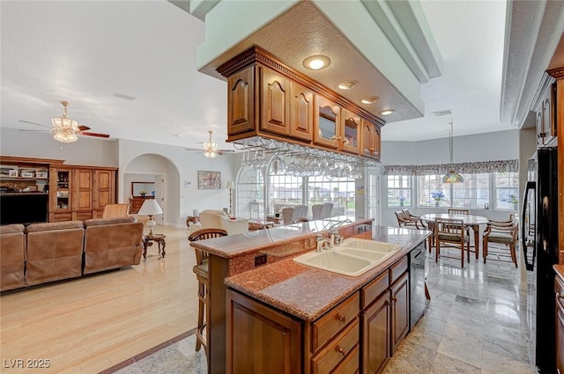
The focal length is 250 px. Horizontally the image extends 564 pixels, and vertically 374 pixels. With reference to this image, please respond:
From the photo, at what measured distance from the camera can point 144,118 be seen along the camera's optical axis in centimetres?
534

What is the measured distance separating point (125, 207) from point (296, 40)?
6814 mm

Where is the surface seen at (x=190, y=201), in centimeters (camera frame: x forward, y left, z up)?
(913, 327, -54)

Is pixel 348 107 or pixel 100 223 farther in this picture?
pixel 100 223

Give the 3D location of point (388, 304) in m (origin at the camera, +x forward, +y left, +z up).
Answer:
(1.91, -0.80, -0.89)

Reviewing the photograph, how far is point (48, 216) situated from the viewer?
646cm

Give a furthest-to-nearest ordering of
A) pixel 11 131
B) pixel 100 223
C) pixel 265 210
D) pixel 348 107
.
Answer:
pixel 265 210 > pixel 11 131 > pixel 100 223 > pixel 348 107

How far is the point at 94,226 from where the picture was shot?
3.98m

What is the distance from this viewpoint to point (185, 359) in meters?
2.18

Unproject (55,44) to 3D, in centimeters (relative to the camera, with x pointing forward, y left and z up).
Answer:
(258, 229, 145)

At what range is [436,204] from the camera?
7.36 metres

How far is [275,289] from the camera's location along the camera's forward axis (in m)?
1.43

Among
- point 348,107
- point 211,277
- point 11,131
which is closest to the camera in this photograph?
point 211,277

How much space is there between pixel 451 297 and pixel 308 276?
279 centimetres

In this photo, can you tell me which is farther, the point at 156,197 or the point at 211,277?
the point at 156,197

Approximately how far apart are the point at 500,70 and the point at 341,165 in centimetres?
223

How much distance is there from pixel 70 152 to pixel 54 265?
4.69 meters

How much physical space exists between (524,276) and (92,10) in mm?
6050

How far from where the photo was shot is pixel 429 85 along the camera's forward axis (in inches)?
138

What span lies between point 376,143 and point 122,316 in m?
3.64

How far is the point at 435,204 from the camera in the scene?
737 centimetres

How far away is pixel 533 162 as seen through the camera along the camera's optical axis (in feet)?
7.80

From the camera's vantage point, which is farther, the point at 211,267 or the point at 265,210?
the point at 265,210
